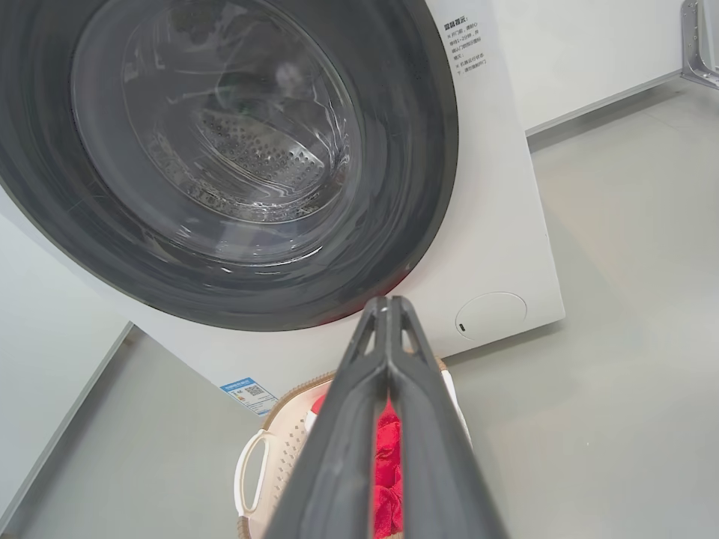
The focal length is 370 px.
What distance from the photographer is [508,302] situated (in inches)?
21.30

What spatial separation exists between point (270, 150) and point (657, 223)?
0.700 m

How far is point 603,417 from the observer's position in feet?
1.455

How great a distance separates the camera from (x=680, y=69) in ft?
2.870

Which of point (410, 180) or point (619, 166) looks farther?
point (619, 166)

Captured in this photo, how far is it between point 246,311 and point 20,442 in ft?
2.351

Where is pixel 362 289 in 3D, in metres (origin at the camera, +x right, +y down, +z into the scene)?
(0.005, 0.027, 0.491)

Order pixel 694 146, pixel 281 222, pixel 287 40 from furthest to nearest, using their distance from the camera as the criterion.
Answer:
pixel 694 146 → pixel 281 222 → pixel 287 40

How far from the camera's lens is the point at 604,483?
0.386 metres

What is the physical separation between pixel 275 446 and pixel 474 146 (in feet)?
1.581

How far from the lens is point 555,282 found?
1.703ft

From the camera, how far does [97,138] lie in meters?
0.441

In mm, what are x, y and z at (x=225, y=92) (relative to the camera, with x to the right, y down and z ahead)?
(-148, -197, 442)

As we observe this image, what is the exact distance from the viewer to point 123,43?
385 mm

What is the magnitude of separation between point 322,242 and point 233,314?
170 mm

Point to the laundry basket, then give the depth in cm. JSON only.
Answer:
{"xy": [275, 442], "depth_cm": 53.2}

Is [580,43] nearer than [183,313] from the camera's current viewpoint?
No

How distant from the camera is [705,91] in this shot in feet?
2.894
